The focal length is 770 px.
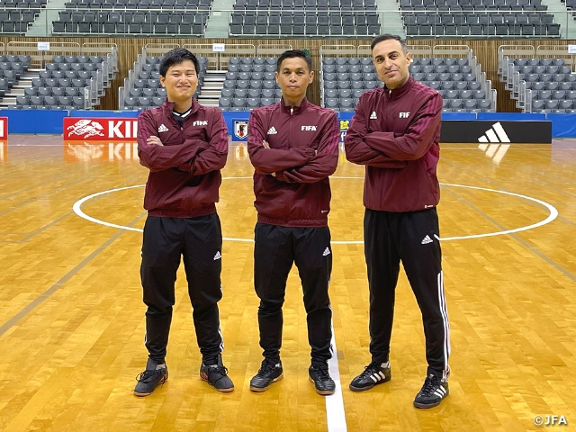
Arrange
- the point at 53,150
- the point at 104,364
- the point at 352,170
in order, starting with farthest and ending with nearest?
the point at 53,150
the point at 352,170
the point at 104,364

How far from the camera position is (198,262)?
3.96m

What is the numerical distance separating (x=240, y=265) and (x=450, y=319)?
2208mm

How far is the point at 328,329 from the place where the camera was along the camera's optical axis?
13.2 ft

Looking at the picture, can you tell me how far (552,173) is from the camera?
13.6 m

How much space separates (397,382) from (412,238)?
2.67 feet

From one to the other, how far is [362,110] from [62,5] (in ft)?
85.8

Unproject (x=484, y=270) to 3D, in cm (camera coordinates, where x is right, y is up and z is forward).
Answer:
(166, -46, 648)

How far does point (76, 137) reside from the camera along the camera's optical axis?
66.2 feet

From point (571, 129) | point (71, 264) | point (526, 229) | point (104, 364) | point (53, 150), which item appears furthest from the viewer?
point (571, 129)

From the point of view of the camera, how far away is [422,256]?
381 cm

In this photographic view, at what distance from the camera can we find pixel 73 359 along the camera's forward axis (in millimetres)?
4324

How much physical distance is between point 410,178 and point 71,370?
2084mm

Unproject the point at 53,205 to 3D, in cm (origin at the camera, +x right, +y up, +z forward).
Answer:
(-298, 13, 976)

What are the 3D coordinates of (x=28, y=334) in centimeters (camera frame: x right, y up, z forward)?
(-161, -73, 475)

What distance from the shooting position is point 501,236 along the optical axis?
798cm

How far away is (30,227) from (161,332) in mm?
4826

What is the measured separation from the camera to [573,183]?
12320mm

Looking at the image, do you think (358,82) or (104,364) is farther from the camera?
(358,82)

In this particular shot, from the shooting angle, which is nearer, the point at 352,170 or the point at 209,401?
the point at 209,401

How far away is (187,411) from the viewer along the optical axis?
3.64m

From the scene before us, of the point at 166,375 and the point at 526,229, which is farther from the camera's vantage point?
the point at 526,229

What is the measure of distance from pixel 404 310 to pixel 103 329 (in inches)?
80.0
